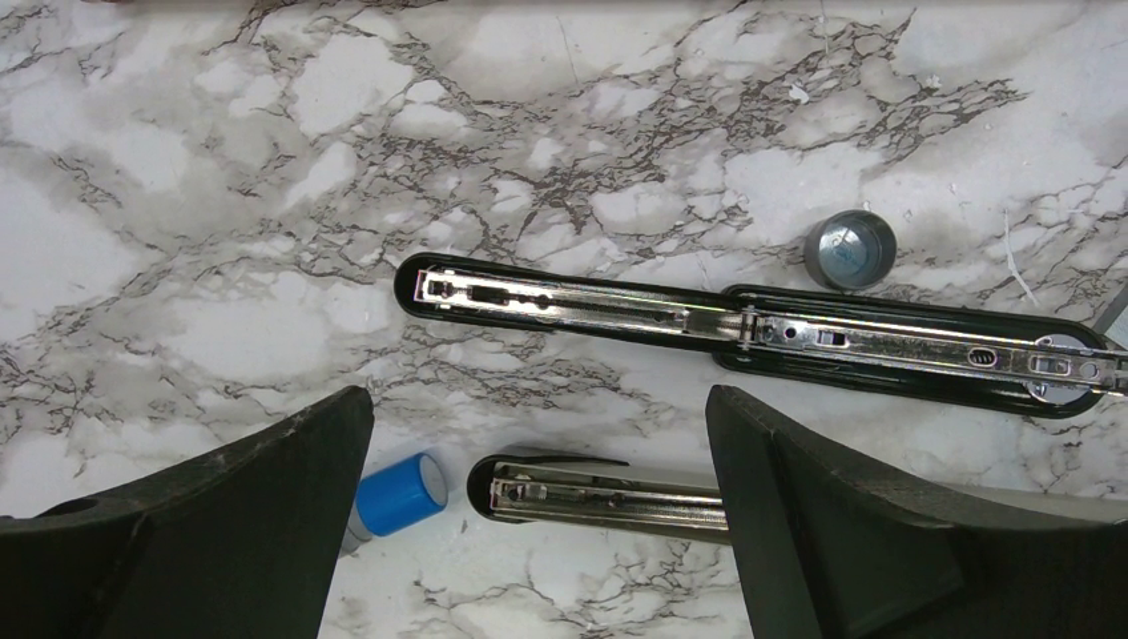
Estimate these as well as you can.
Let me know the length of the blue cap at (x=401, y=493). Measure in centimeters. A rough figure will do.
~4 cm

